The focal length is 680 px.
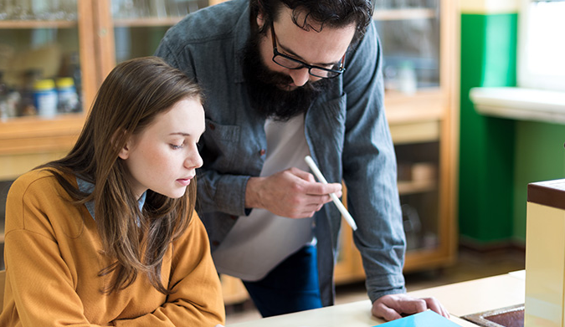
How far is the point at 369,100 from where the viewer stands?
60.6 inches

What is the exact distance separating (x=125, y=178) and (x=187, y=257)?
0.20 m

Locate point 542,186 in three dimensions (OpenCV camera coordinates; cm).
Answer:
(41, 4, 108)

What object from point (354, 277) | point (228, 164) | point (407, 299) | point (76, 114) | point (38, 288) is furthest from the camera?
point (354, 277)

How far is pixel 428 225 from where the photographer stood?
3.59m

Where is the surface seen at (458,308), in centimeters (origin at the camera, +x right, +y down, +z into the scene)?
(34, 28, 134)

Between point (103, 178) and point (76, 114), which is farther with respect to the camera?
point (76, 114)

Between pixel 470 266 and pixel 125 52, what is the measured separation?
83.1 inches

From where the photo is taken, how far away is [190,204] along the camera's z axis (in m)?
1.24

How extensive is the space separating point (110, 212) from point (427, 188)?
2.66 metres

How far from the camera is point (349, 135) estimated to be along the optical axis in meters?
1.56

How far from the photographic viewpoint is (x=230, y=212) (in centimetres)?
153

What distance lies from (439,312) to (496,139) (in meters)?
2.55

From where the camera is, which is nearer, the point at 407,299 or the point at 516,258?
the point at 407,299

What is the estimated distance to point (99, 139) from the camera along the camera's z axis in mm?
1103

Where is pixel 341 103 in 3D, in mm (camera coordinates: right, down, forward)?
(133, -134, 1521)

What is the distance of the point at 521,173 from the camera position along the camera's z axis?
3.69 m

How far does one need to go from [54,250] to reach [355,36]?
699 mm

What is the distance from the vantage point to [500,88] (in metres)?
3.59

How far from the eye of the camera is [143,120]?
3.59 ft

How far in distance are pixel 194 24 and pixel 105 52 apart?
1.34m

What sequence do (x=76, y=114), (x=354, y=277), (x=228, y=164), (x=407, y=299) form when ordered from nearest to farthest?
(x=407, y=299)
(x=228, y=164)
(x=76, y=114)
(x=354, y=277)

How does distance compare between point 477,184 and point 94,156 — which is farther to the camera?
point 477,184
